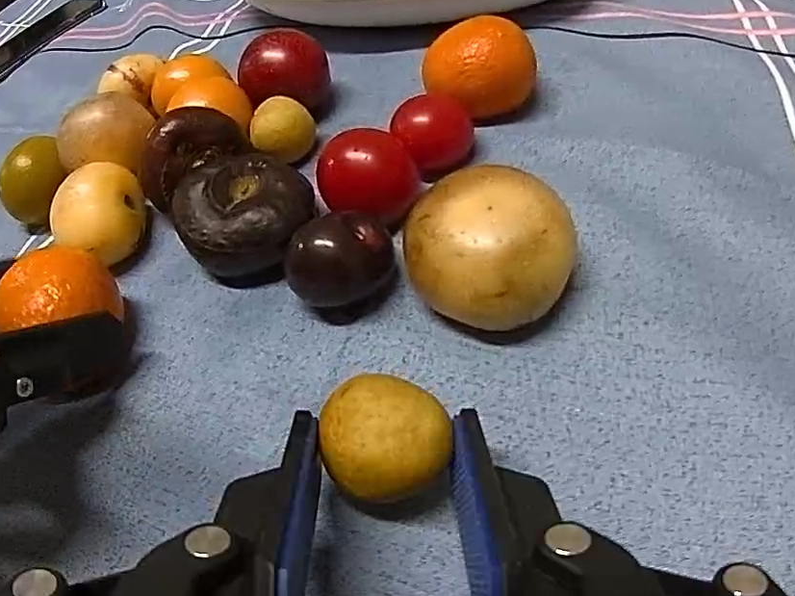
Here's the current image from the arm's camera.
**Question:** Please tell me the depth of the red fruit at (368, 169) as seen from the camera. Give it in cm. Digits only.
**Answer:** 18

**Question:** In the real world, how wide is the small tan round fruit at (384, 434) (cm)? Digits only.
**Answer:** 3

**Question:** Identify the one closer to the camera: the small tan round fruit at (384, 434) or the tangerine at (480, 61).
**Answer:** small tan round fruit

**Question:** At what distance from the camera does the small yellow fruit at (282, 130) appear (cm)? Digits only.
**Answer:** 21

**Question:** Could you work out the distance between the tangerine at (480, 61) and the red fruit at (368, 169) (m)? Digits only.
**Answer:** 0.07

